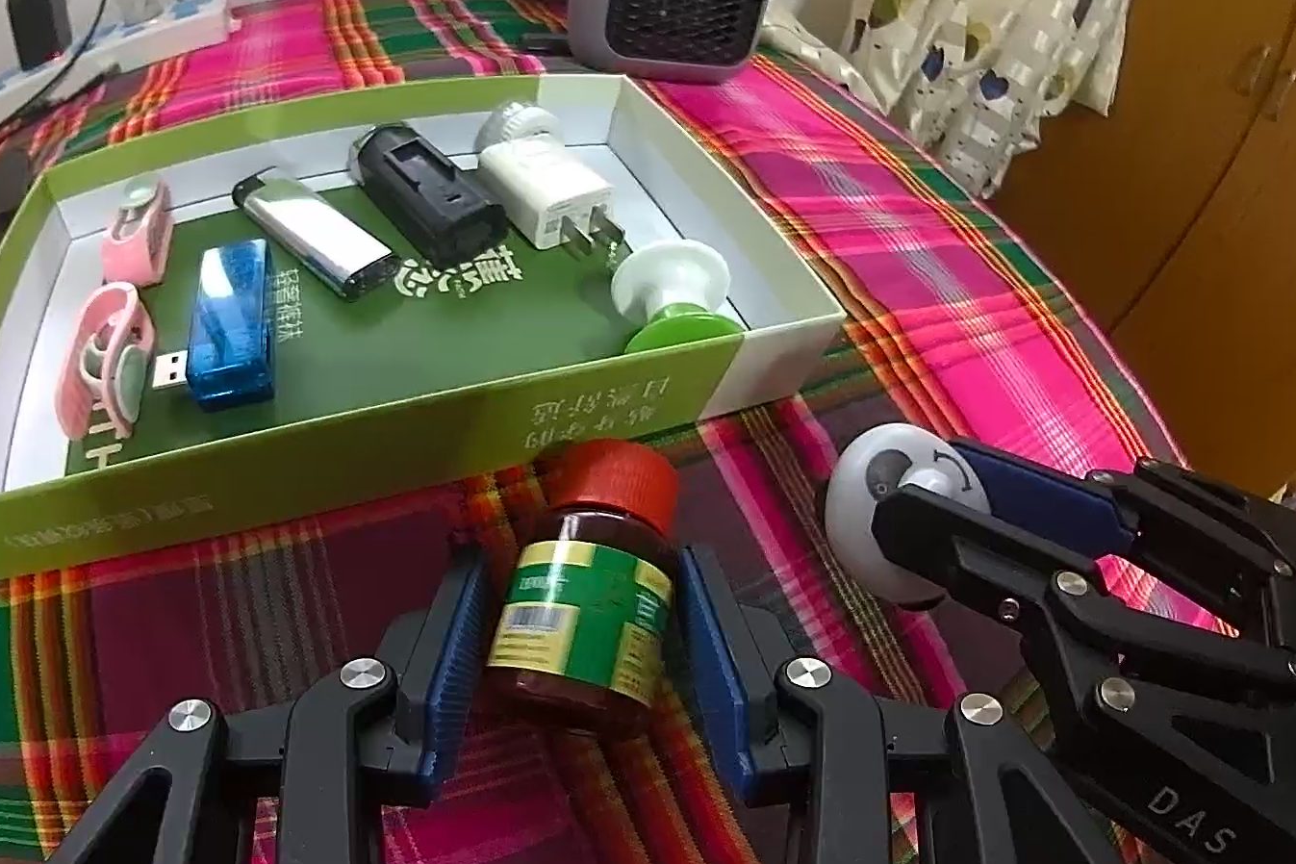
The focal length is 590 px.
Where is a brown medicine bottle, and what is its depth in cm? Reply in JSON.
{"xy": [588, 601], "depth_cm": 9.7}
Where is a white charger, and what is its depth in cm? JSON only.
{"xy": [545, 189], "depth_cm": 18.0}
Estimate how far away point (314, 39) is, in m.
0.30
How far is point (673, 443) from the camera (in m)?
0.15
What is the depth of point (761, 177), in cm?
25.1
